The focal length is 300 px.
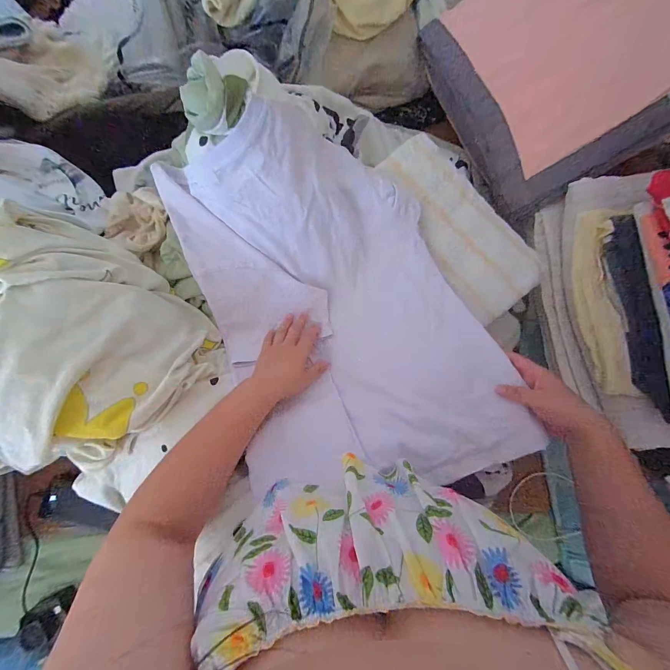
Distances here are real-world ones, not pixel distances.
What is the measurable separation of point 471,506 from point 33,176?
0.800 metres

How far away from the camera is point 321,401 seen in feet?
1.421

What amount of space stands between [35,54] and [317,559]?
979mm

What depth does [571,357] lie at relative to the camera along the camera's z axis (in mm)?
521

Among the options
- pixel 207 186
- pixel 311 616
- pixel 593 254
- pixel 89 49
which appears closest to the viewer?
pixel 311 616

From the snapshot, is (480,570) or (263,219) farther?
(263,219)

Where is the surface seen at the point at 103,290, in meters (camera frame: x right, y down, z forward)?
(-0.298, -0.058, 0.386)

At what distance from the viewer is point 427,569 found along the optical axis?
0.709 feet

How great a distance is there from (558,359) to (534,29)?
88.8cm

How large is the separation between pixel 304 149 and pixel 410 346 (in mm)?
323

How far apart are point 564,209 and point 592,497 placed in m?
0.455

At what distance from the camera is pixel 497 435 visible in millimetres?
388

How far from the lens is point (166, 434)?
39.7 centimetres

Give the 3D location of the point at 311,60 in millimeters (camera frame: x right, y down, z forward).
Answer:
(-48, -560, 611)

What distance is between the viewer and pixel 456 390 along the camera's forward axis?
0.415m

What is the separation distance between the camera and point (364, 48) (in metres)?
0.595

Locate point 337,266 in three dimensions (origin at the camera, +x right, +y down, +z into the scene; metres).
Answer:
(0.005, -0.115, 0.500)

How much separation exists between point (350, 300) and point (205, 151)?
29.4cm

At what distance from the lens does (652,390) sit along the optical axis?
44.4 cm

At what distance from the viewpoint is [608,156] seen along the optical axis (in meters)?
0.522

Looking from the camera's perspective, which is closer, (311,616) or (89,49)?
(311,616)

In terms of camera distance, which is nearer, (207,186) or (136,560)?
(136,560)

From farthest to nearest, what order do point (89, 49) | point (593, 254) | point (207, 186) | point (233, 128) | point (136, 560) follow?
point (89, 49), point (593, 254), point (207, 186), point (233, 128), point (136, 560)
